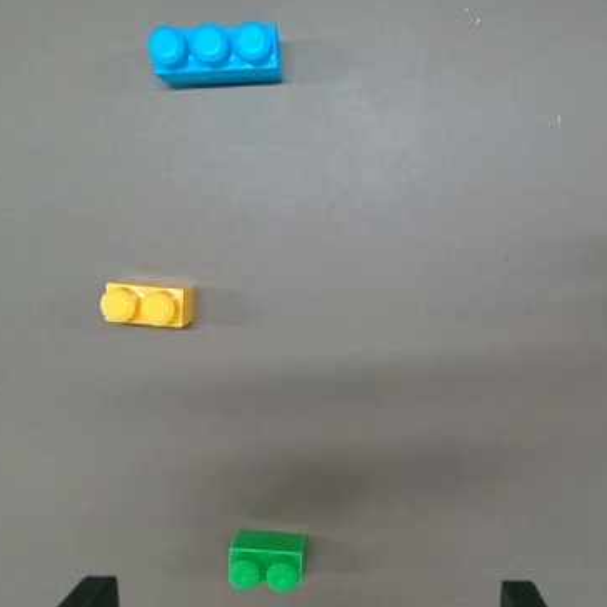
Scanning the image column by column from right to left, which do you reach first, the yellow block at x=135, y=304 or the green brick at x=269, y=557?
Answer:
the green brick
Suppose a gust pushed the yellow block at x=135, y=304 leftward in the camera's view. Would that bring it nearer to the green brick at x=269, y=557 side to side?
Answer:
no
